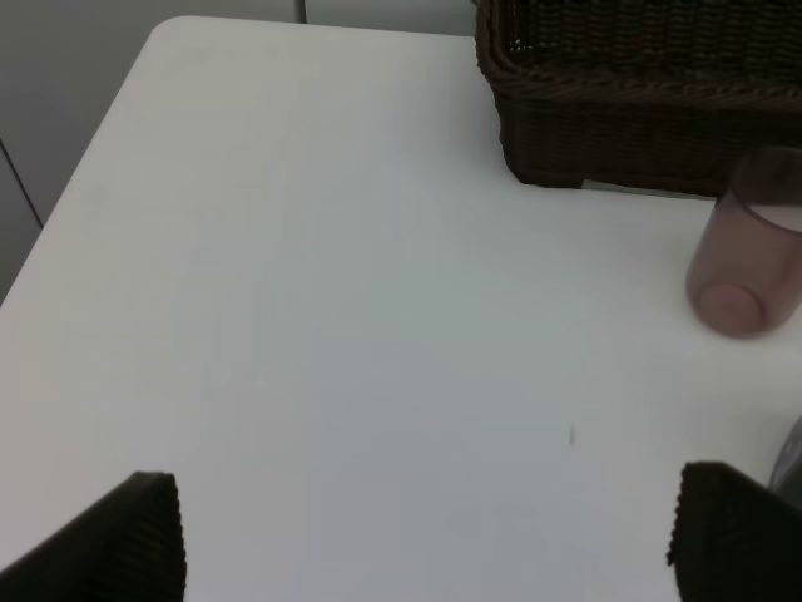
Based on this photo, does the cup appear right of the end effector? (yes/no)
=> yes
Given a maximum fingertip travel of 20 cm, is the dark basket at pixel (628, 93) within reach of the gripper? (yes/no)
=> no
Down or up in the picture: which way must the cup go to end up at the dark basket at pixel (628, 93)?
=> up
